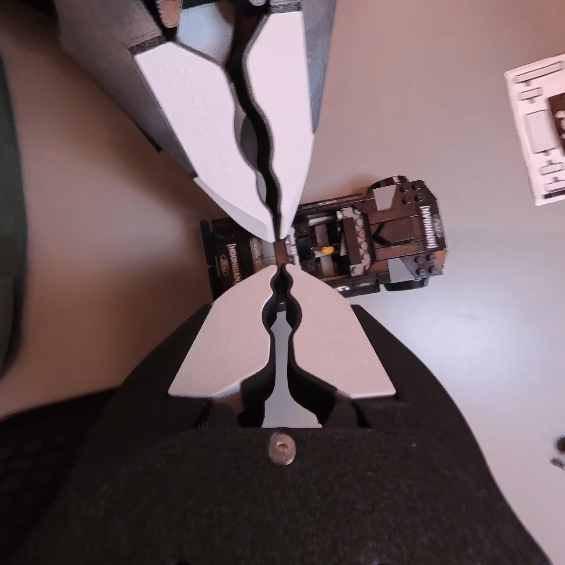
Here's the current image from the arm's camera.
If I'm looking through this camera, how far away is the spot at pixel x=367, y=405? The camera sees the spot at pixel x=367, y=405 at a depth of 0.062 m.
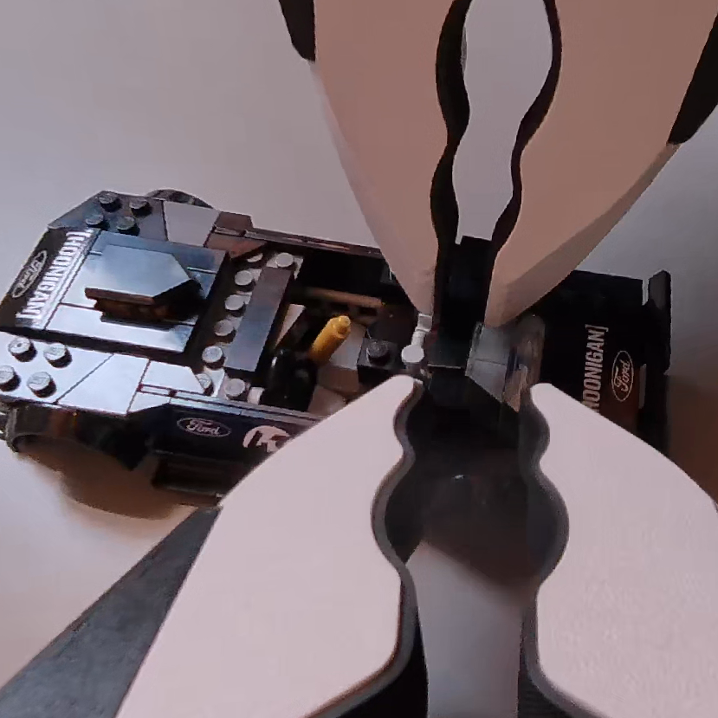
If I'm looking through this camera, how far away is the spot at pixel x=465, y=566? The camera sees the spot at pixel x=465, y=566 at a depth of 0.162 m.
